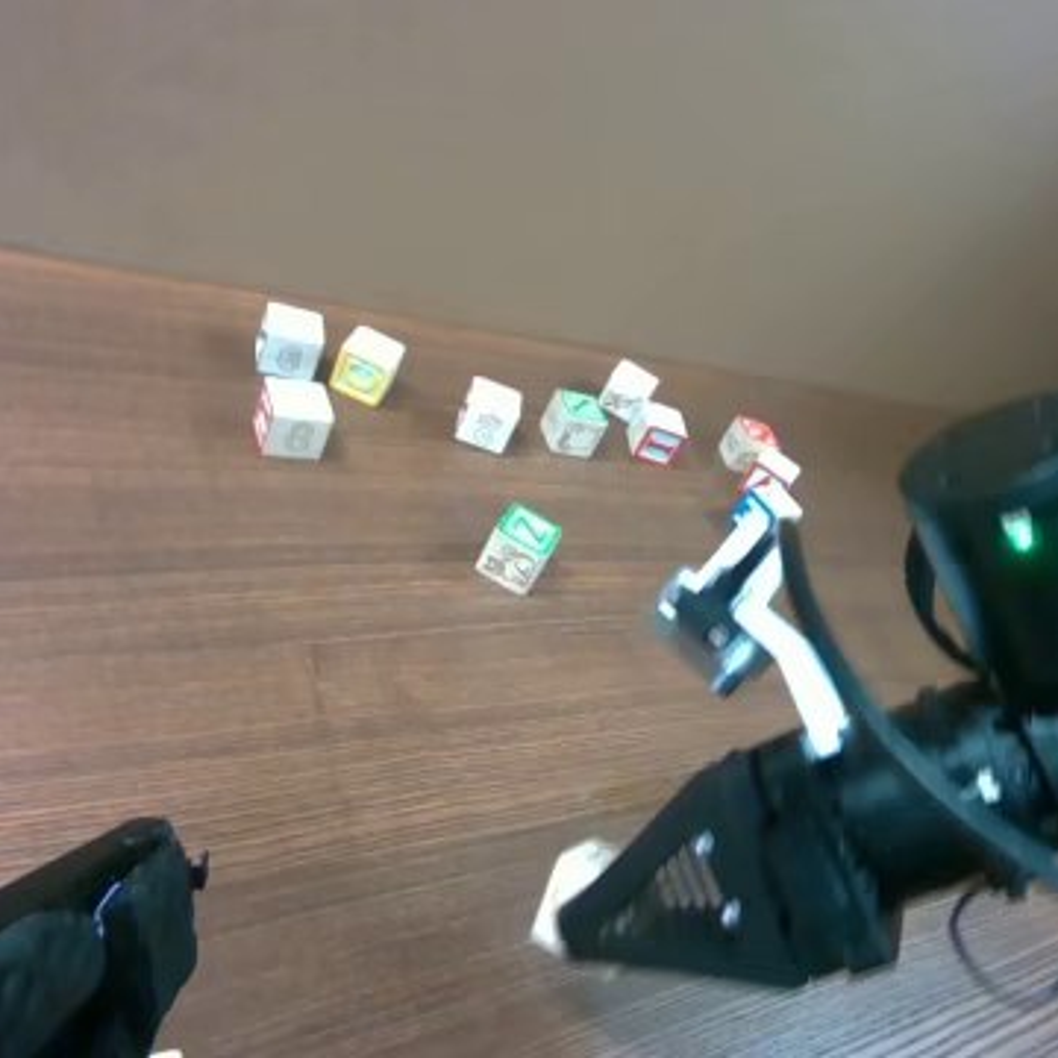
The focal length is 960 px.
Operator: From the camera's view, which of left or right makes the statement 'the pale soccer-ball cube at pixel [292, 421] lies to the ___ of the green-faced cube at pixel [521, 545]' untrue?
Robot: right
Operator: If I tell you to grab whichever is farther left in the image, which do you take, the green-faced cube at pixel [521, 545] or the pale soccer-ball cube at pixel [292, 421]?
Robot: the pale soccer-ball cube
